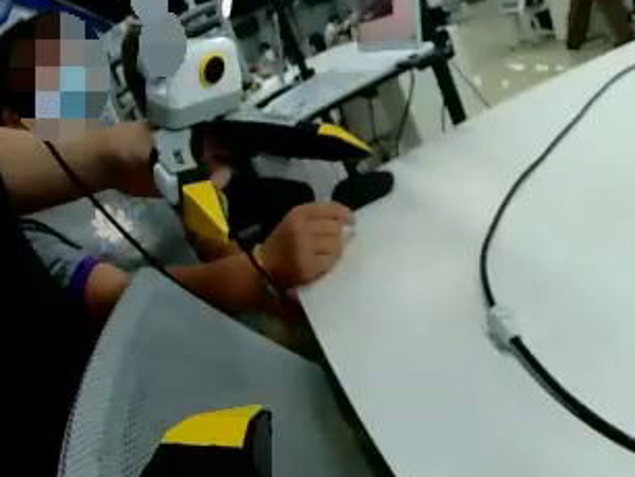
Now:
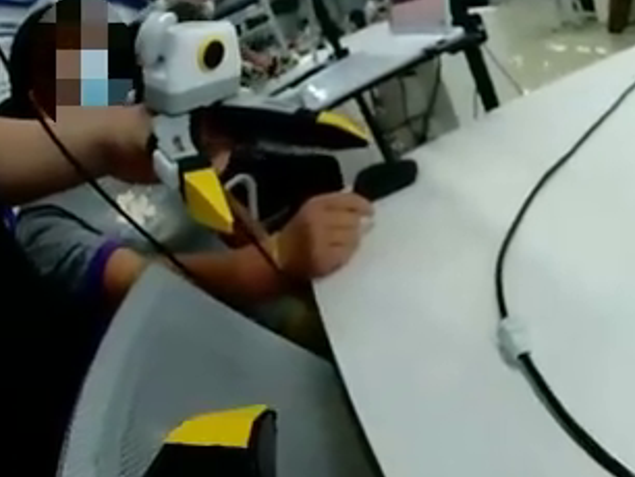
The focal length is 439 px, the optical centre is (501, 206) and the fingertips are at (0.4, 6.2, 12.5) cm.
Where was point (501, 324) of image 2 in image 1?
[490, 312]
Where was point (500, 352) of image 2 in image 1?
[491, 339]
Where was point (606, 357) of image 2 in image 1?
[595, 337]
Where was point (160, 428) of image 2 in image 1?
[157, 428]
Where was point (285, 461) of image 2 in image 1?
[279, 462]
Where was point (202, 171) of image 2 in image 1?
[201, 183]
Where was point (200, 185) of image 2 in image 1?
[197, 197]
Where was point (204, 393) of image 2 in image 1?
[198, 394]
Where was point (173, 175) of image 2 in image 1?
[172, 187]
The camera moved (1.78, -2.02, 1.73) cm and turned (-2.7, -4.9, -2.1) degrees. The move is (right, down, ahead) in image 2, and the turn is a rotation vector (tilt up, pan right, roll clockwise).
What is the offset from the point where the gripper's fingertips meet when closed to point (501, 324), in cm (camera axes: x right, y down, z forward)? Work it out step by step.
In image 1: (490, 312)
Lens distortion: small
Corrected for the turn = (490, 312) rotated by (2.7, 4.9, 2.1) degrees = (524, 291)
Disparity in y = 291 - 324 = -33 px
Pixels from centre = 291 - 206 = 85 px
Depth = (focal length * move down - pixels from centre * move ahead) / disparity = (439 * (-2.02) - 85 * 1.73) / (-33) = (-886.78 - 147.05) / (-33) = -1033.83 / (-33) = 31.3 cm
Right of the camera ~ 0.0 cm
Down from the camera ~ 8.6 cm
Offset = (right, down, depth) - fingertips = (0.0, 8.6, 31.3) - (0.4, 6.2, 12.5) = (-0.4, 2.4, 18.8) cm
Between the fingers? no
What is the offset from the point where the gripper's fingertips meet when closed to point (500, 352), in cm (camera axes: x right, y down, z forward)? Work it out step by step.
In image 1: (491, 339)
Lens distortion: small
Corrected for the turn = (491, 339) rotated by (2.7, 4.9, 2.1) degrees = (524, 317)
Disparity in y = 317 - 352 = -35 px
Pixels from centre = 317 - 206 = 111 px
Depth = (focal length * move down - pixels from centre * move ahead) / disparity = (439 * (-2.02) - 111 * 1.73) / (-35) = (-886.78 - 192.03) / (-35) = -1078.81 / (-35) = 30.8 cm
Right of the camera ~ -0.1 cm
Down from the camera ~ 10.7 cm
Offset = (right, down, depth) - fingertips = (-0.1, 10.7, 30.8) - (0.4, 6.2, 12.5) = (-0.5, 4.5, 18.3) cm
Between the fingers? no
